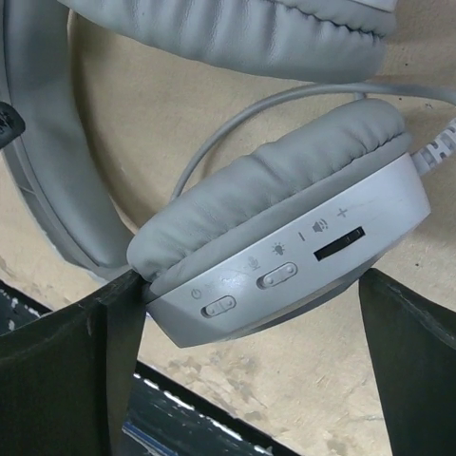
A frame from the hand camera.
(1) The pale mint headset located at (305,40) needs to end up where the padded ear cup located at (279,180) is; how far left/right, up/down and forward/back should it go by the camera's axes?
Solution: 0.7 centimetres left; 3.7 centimetres down; 0.5 centimetres forward.
(2) For grasp planning: is the width of the padded ear cup located at (279,180) less than 5 centimetres? Return a boolean.
Solution: True
